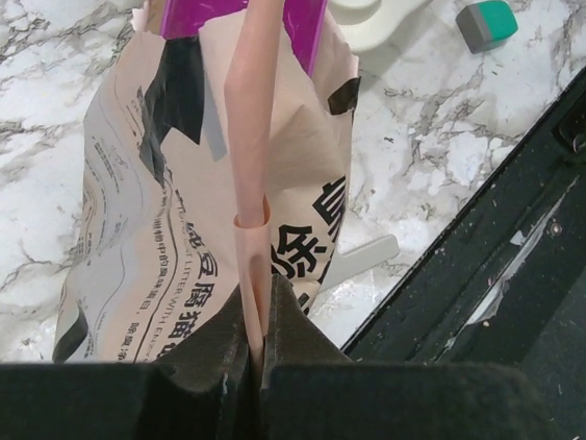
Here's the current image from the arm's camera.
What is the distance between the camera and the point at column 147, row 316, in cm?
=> Close to 17.1cm.
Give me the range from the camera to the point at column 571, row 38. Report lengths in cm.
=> 50.2cm from the camera.
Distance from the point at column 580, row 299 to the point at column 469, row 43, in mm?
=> Roughly 274mm in a straight line.
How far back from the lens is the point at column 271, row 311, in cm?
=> 10.7cm.
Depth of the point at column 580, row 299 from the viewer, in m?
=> 0.428m or so.
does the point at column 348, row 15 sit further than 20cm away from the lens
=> yes
